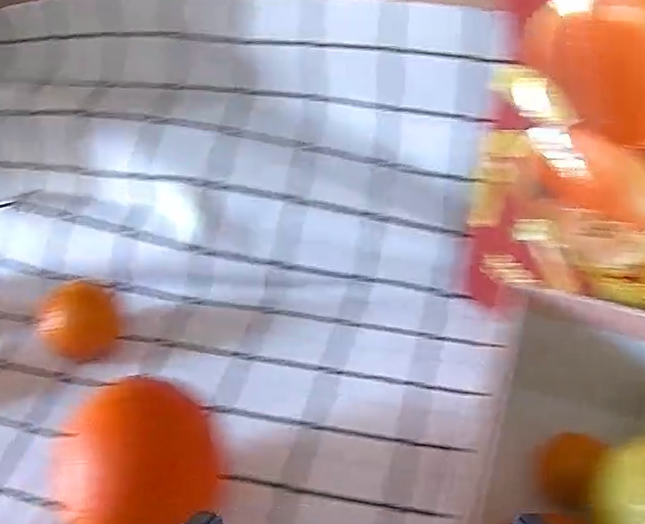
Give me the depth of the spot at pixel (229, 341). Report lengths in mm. Close to 365 mm.
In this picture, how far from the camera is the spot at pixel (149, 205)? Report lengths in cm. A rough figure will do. 39 cm.
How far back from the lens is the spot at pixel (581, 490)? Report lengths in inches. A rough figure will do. Roughly 10 in from the viewpoint.
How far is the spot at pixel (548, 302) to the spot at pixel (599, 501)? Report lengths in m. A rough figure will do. About 0.10 m, straight-line.
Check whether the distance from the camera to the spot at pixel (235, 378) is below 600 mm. yep
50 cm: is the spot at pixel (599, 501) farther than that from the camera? nope
